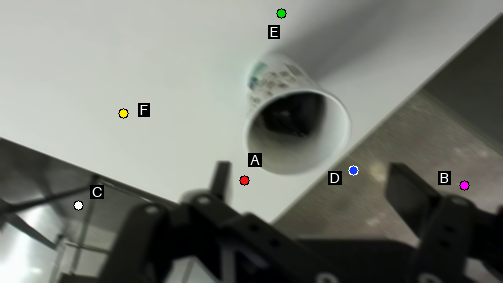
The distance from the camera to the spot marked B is 1818 mm.
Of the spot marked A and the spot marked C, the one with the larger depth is the spot marked C.
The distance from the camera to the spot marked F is 340 mm.
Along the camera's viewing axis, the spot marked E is 287 mm out.
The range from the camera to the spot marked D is 1653 mm.
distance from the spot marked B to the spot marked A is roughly 1948 mm
